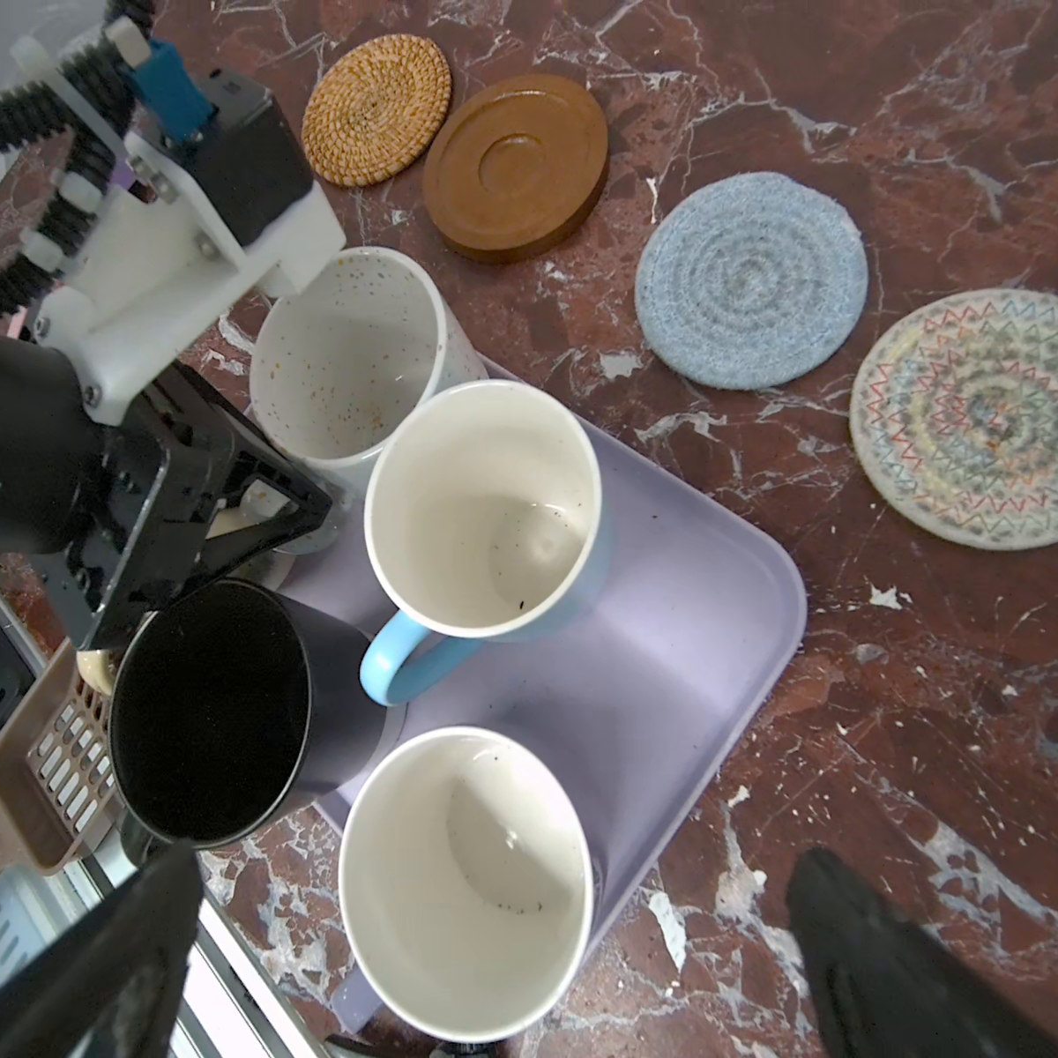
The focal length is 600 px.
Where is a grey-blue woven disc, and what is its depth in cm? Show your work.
Location: (751, 270)
Edge pixels: (701, 383), (802, 185)
Apparent span = √((802 - 701)² + (383 - 185)²) = 222 px
Physical span ≈ 10.6 cm
Distance from the camera = focal length · physical span / apparent span = 600 · 10.6 / 222 = 28.6 cm
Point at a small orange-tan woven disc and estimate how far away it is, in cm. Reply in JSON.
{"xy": [376, 112], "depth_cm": 39.0}
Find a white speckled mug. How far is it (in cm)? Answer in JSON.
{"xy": [363, 346], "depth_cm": 28.5}
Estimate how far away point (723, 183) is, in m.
0.307
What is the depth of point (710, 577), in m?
0.272
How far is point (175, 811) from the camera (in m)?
0.218
